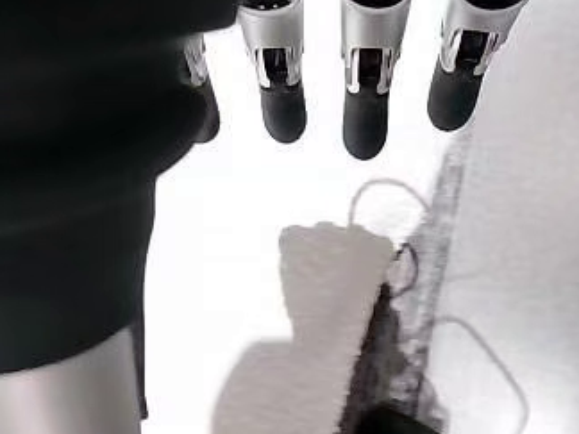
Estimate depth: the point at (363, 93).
~19.6 cm
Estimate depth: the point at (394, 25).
~15.9 cm
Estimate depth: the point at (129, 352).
~8.3 cm
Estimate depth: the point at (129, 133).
~6.6 cm
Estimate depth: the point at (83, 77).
~6.1 cm
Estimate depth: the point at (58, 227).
~6.5 cm
